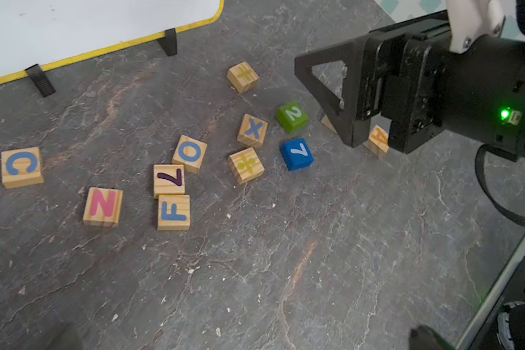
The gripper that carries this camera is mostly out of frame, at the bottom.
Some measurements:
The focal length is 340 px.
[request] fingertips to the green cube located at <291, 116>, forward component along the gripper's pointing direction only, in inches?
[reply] Around 13.0 inches to go.
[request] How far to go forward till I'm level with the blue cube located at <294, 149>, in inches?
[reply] That'd be 11.6 inches.
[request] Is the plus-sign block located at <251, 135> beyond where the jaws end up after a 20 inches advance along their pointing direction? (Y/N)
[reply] N
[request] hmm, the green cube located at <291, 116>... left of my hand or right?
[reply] I'm going with right.
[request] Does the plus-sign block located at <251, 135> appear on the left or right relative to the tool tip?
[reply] Hmm, right.
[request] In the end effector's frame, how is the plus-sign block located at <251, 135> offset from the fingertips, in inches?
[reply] It's 0.5 inches right, 2.7 inches down and 11.7 inches forward.
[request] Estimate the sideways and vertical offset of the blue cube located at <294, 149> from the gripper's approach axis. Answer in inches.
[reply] Aligning the claw with the blue cube located at <294, 149> in the tool frame takes 2.5 inches right and 3.4 inches down.
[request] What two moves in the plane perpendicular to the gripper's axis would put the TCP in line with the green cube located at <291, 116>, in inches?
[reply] To center the green cube located at <291, 116> on the tool axis, the gripper moves 2.5 inches right and 2.4 inches down.
